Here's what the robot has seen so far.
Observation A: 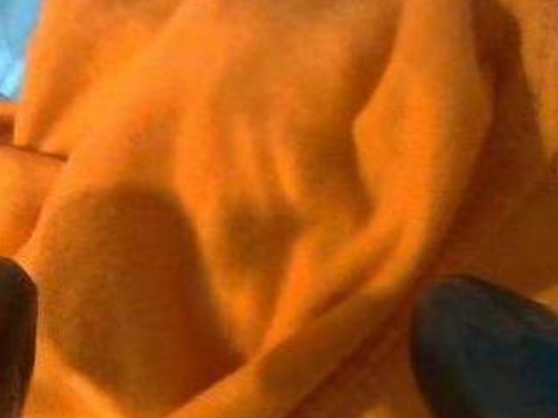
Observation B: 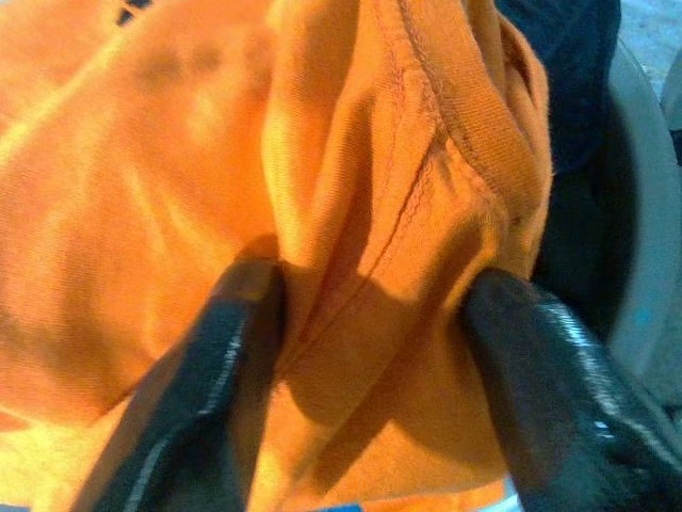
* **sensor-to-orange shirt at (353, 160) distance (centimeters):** 9.3
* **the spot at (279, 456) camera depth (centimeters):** 9.8
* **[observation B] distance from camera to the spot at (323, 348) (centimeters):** 9.5
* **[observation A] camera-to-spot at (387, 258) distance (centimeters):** 11.1
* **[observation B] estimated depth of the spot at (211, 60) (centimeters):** 10.6
